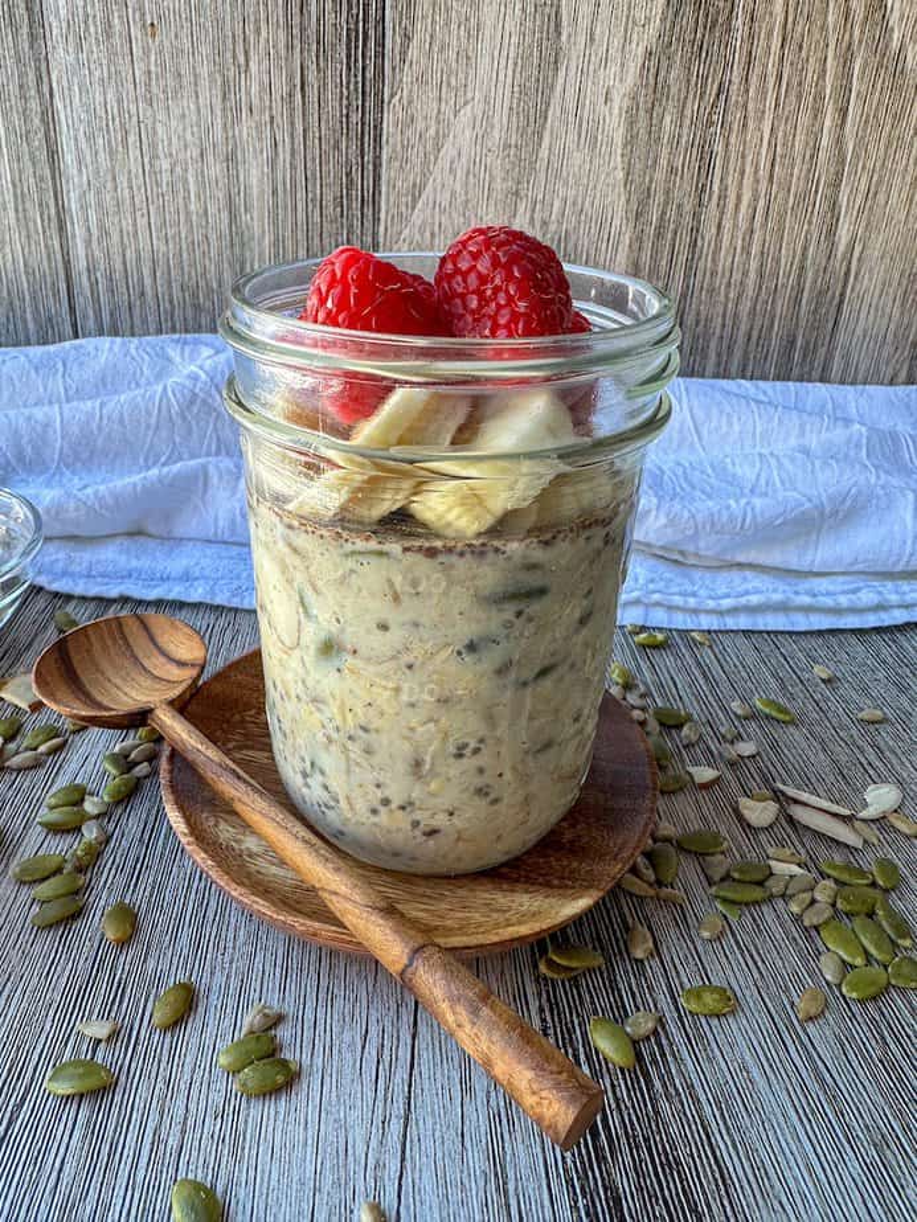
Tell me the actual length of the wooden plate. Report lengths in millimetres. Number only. 85
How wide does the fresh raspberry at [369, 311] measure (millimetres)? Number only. 23
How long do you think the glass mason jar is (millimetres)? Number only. 102
